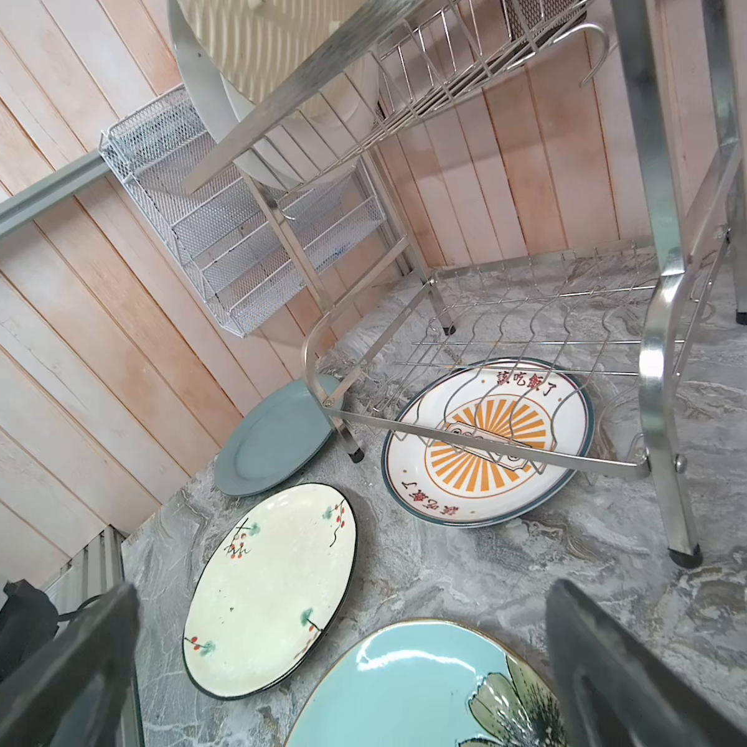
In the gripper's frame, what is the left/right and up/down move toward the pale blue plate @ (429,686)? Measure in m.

Right 0.055 m, down 0.214 m.

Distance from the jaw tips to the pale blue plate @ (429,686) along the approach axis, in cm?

Around 9.9 cm.

